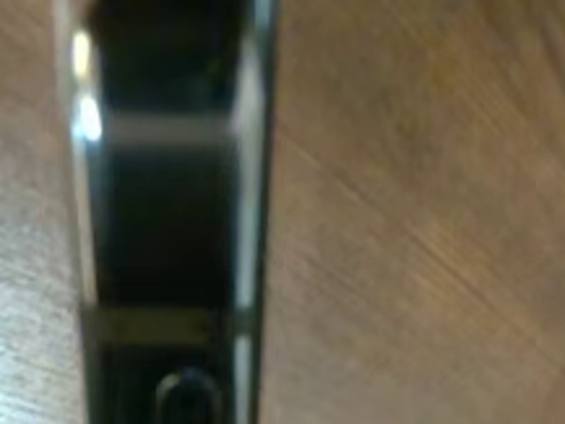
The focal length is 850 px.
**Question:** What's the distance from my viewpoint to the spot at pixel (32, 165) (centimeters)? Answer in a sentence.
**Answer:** The depth of the spot at pixel (32, 165) is 19.0 centimeters.

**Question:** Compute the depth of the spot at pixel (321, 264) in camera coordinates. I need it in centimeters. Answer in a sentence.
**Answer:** The estimated depth of the spot at pixel (321, 264) from the camera is 26.5 centimeters.

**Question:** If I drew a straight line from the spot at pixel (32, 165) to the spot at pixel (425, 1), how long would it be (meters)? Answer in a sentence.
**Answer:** A string stretched from the spot at pixel (32, 165) to the spot at pixel (425, 1) would measure 0.117 meters.

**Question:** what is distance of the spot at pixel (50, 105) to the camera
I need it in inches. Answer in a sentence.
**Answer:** The distance between the lens and the spot at pixel (50, 105) is 7.3 inches.

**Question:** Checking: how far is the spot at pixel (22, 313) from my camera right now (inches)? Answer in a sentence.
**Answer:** The distance from the camera to the spot at pixel (22, 313) is 8.2 inches.

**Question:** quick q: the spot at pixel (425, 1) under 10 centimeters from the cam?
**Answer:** No.

